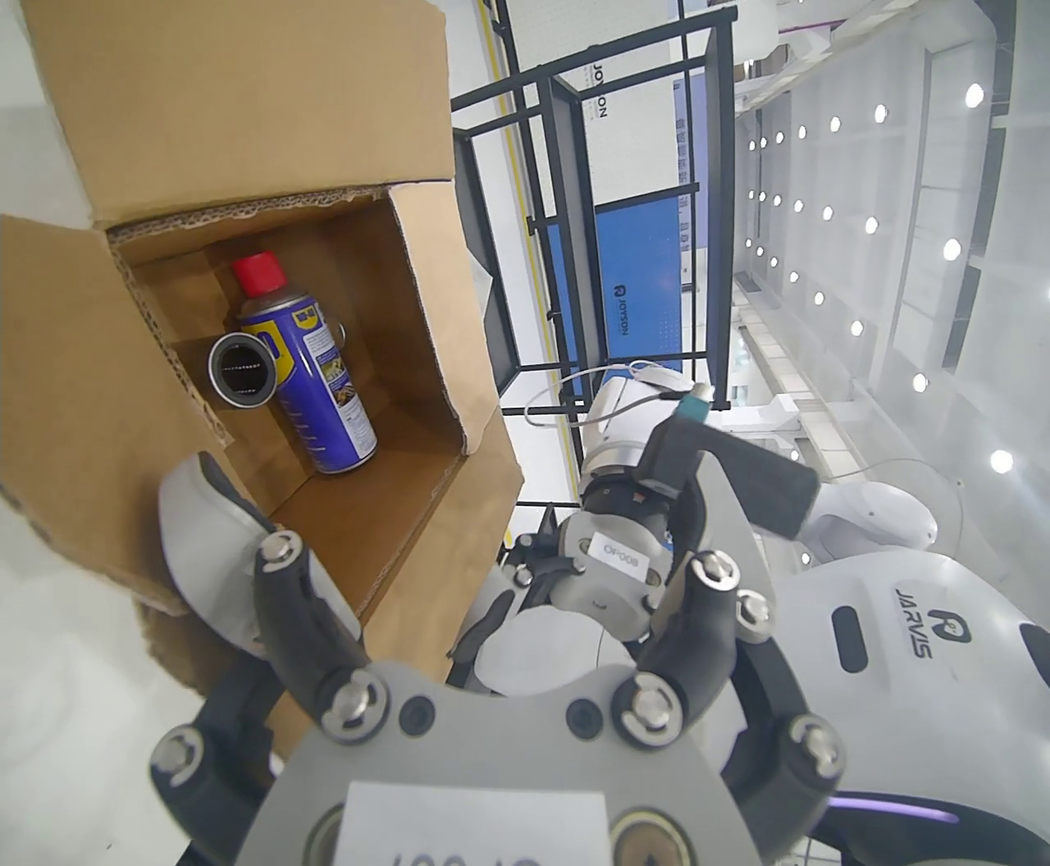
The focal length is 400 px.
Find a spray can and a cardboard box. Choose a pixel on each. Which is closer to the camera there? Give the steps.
Spray can: at (318, 398), depth ≈ 34.0 cm
Cardboard box: at (227, 130), depth ≈ 15.2 cm
Depths: 15.2 < 34.0
Closer to the camera: cardboard box
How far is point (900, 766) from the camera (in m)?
0.26
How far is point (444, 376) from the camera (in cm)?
33.4
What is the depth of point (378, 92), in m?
0.23
